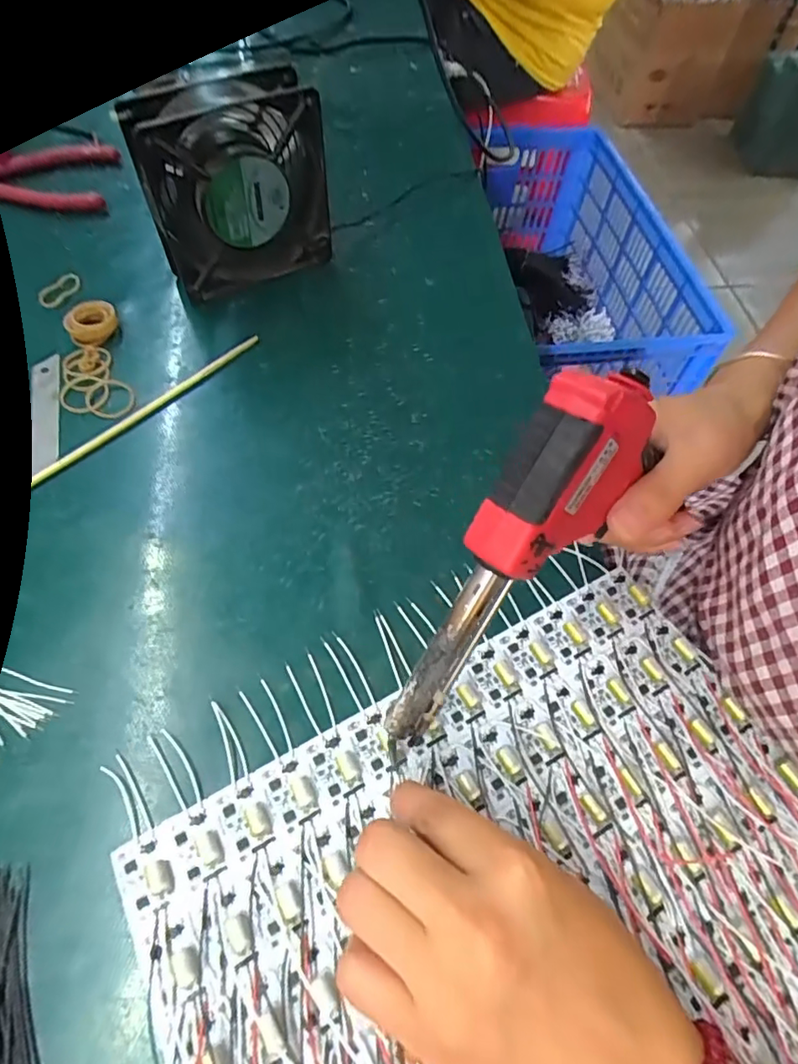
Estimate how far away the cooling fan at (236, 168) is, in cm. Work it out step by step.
Endpoints: (170, 76), (240, 289)
True size ≈ 15.8 cm
Size in pixels = √((240 − 170)² + (289 − 76)²) = 224 px
Focal length ≈ 570 px
Depth = focal length × true size / size in pixels = 570 × 15.8 / 224 = 40.2 cm
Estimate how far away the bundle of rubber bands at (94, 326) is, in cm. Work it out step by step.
Endpoints: (62, 322), (119, 322)
True size ≈ 4.1 cm
Size in pixels = 119 − 62 = 57 px
Depth = focal length × true size / size in pixels = 570 × 4.1 / 57 = 41.0 cm
